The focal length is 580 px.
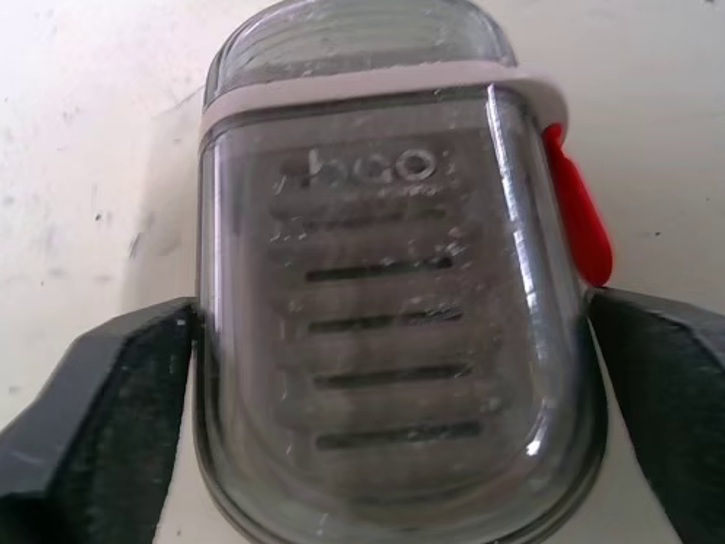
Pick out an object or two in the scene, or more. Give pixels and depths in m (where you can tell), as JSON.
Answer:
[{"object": "pale band", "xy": [366, 87]}, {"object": "soap case", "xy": [396, 344], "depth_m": 0.087}]

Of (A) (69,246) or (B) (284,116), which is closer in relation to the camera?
(B) (284,116)

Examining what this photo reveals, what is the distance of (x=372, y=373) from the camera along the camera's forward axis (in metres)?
0.086

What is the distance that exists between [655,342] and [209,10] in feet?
0.514

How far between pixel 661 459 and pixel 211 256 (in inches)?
2.99

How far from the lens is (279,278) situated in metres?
0.092

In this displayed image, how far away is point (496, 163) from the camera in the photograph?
0.096 m

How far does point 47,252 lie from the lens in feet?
0.455

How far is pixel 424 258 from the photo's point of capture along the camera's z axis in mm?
90

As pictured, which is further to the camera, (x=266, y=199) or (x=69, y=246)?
(x=69, y=246)

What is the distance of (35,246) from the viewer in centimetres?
14.0

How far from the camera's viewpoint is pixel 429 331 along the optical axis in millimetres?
87

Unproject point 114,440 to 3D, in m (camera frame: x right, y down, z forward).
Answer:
(-0.029, 0.020, 0.067)

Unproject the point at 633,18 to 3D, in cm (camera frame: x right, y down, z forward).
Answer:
(7.4, -6.9, 15.7)

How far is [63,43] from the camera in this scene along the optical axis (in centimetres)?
17.4

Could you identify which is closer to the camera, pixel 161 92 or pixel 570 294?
pixel 570 294

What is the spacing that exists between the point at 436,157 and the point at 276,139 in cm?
2.8

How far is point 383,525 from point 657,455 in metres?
0.040
